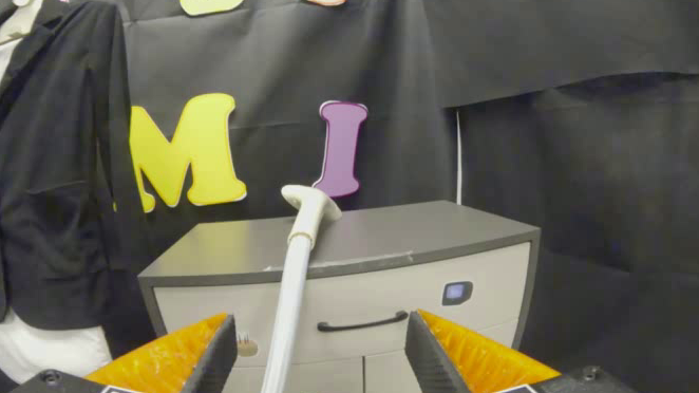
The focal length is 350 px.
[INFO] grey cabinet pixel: (x=370, y=328)
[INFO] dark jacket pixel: (x=26, y=169)
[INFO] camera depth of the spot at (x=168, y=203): 81.0cm
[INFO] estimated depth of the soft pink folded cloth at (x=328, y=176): no soft pink folded cloth visible
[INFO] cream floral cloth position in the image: not in the image
